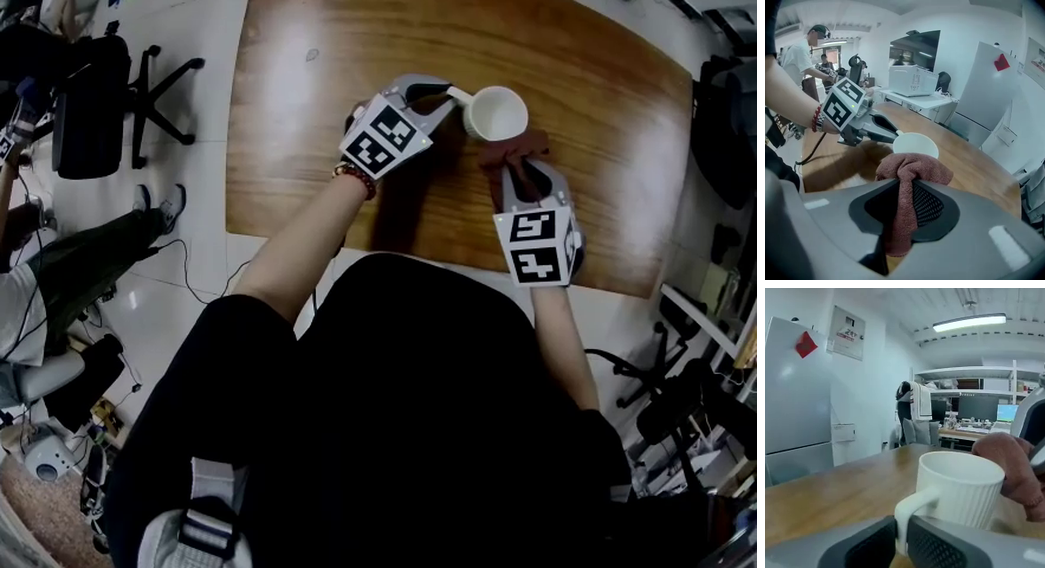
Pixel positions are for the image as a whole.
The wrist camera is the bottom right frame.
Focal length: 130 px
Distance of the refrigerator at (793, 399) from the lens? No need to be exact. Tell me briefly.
Roughly 0.69 m.
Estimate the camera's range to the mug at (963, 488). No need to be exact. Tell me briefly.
Estimated at 0.10 m.
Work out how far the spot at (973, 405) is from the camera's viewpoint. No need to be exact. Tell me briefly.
1.92 m or so.
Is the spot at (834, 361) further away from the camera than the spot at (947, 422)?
nope
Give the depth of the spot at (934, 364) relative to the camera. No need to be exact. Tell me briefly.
3.53 m or so.
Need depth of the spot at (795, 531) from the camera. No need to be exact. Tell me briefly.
It's roughly 0.11 m from the lens.
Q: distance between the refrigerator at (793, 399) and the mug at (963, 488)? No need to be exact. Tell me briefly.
It comes to 0.99 m.
